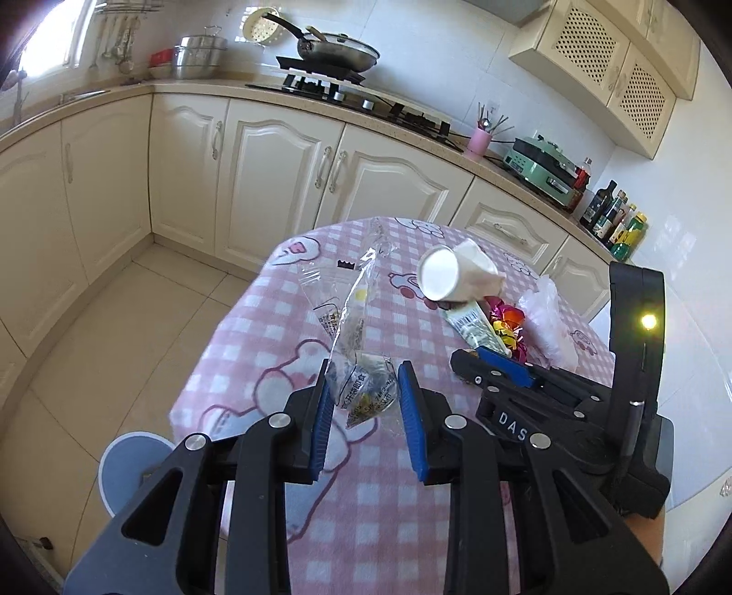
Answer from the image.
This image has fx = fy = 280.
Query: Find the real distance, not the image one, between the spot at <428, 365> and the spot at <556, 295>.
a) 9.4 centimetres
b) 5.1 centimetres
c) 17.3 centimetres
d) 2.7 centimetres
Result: c
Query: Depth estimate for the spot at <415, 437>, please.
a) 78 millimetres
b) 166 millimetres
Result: a
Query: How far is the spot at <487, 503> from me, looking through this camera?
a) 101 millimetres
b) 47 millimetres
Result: b
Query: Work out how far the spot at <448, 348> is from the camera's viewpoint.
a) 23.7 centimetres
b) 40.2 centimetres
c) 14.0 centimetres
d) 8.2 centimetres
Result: a
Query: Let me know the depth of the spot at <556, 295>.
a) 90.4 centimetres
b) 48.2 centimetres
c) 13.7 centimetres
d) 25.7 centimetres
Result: d
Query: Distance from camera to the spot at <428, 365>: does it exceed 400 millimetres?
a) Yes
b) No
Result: b
